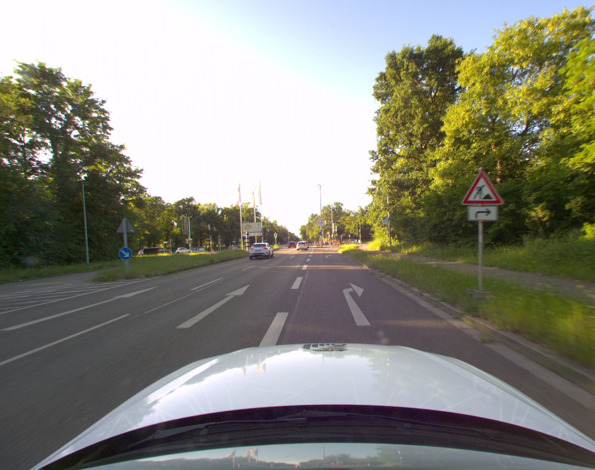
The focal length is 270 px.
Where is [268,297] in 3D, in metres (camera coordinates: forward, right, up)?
(7.64, -0.79, -1.75)

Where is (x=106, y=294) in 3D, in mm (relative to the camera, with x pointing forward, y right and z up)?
(9289, -6142, -1936)

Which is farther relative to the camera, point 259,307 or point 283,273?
point 283,273

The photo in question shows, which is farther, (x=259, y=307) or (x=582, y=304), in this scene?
(x=259, y=307)

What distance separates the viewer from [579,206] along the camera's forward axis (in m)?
12.1

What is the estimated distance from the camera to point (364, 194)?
3534 centimetres

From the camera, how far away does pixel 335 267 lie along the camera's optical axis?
50.2ft

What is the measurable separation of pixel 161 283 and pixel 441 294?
34.4 feet

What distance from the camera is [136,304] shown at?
7.40 m

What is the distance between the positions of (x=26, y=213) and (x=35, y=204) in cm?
188

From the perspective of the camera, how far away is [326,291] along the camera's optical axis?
8153 millimetres

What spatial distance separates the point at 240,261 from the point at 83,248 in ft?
63.2

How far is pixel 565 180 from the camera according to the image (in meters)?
14.2

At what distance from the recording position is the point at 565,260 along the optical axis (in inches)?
311

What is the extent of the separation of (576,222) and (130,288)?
22.0 m

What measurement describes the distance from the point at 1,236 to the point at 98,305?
23.0 meters

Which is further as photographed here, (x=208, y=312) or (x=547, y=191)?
(x=547, y=191)

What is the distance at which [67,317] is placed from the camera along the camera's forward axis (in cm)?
635

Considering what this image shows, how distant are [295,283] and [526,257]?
8978mm

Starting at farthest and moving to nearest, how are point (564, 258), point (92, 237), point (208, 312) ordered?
point (92, 237) → point (564, 258) → point (208, 312)

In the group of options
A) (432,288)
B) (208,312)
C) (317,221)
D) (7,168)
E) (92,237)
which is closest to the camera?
(208,312)

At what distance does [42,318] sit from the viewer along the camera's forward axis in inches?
254

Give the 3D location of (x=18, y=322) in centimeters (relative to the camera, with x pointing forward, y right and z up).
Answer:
(626, -590, -186)
